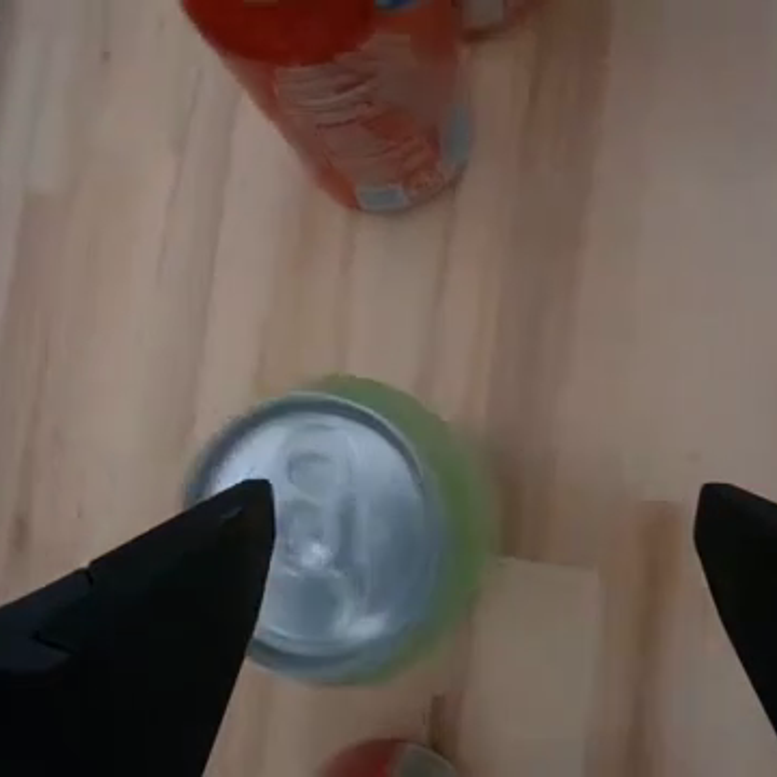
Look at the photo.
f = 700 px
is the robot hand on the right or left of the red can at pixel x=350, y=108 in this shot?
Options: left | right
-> right
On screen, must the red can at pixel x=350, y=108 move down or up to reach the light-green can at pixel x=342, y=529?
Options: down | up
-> down
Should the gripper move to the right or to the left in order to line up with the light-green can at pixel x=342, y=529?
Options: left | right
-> left
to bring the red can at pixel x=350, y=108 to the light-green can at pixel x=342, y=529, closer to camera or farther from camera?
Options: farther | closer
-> closer
